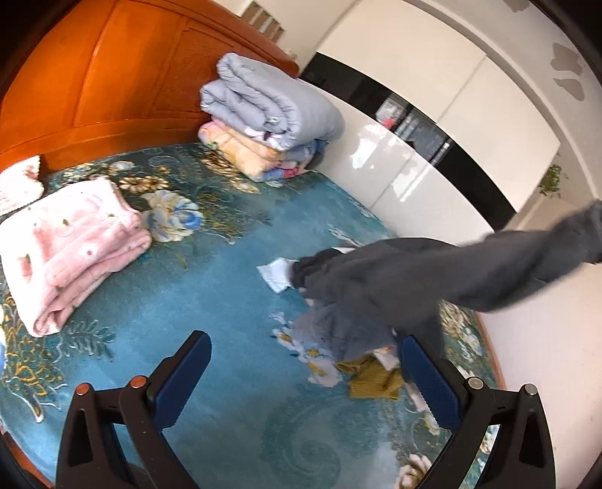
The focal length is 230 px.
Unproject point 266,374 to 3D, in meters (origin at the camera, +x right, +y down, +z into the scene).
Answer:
(-0.065, 0.192, 0.361)

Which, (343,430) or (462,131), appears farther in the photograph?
(462,131)

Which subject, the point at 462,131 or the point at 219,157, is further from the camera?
the point at 462,131

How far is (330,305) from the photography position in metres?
0.478

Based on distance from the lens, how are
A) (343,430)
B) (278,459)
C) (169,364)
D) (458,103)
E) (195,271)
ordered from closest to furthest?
1. (169,364)
2. (278,459)
3. (343,430)
4. (195,271)
5. (458,103)

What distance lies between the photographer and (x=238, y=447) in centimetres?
24.0

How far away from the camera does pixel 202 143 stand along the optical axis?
878 millimetres

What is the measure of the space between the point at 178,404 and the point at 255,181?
36.07 inches

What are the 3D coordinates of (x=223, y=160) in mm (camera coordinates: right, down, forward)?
(-344, -436, 868)

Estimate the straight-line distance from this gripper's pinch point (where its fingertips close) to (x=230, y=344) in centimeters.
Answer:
28.8

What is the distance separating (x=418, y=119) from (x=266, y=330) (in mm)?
1774

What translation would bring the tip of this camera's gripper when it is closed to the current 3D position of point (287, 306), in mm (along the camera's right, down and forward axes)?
(-37, 62, 376)

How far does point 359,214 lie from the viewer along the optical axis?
4.256 ft

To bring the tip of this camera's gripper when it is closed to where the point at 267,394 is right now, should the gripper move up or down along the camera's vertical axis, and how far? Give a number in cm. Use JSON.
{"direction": "down", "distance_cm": 18.3}

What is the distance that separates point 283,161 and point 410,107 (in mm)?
1199

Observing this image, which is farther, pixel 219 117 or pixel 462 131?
pixel 462 131

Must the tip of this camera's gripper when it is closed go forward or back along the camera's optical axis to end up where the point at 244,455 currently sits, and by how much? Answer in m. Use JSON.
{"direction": "forward", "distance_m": 0.104}

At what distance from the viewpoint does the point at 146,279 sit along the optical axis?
354 millimetres

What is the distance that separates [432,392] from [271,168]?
971mm

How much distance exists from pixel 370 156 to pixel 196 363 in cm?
177.7

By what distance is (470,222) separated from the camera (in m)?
1.522

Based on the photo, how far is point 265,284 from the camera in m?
0.519

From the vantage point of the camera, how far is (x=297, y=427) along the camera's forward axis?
31.2 cm

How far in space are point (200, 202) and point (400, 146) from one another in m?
1.502

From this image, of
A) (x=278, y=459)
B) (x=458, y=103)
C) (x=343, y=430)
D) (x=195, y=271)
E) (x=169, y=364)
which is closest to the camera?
(x=169, y=364)

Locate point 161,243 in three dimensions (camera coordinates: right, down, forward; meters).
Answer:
(-0.309, -0.042, 0.430)

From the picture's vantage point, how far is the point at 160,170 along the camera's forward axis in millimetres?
591
